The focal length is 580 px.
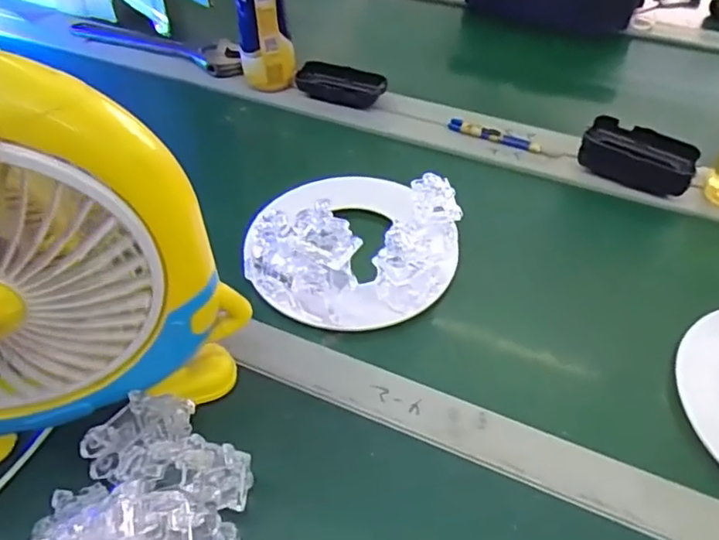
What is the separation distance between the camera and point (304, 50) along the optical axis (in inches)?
36.57

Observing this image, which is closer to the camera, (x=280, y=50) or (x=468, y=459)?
(x=468, y=459)

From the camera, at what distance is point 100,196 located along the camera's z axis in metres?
0.291

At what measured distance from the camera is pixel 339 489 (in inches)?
15.07

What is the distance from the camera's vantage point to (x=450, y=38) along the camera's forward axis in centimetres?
92.3

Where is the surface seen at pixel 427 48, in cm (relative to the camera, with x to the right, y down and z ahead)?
(10.9, -35.7, 93.4)

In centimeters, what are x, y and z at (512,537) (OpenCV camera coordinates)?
(9.7, 17.0, 36.8)

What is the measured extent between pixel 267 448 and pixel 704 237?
1.520ft

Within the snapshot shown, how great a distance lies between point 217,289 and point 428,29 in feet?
2.308

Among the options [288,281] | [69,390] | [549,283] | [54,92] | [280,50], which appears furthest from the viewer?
[280,50]

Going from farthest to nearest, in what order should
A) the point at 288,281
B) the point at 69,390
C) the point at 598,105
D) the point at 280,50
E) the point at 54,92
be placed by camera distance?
the point at 598,105 > the point at 280,50 > the point at 288,281 > the point at 69,390 > the point at 54,92

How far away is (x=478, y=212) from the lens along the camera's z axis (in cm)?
60.7

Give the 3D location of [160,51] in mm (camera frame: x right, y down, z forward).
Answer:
(-261, -286, 759)

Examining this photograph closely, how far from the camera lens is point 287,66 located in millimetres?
696

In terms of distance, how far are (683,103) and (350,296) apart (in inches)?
25.71

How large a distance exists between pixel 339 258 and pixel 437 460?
156mm

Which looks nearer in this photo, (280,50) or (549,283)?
(549,283)

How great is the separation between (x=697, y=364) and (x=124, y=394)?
0.421 metres

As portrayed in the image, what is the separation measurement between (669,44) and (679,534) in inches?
27.74

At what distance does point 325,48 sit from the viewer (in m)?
0.931

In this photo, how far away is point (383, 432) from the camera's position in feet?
1.345

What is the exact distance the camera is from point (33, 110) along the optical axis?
275mm

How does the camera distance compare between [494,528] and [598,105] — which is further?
[598,105]
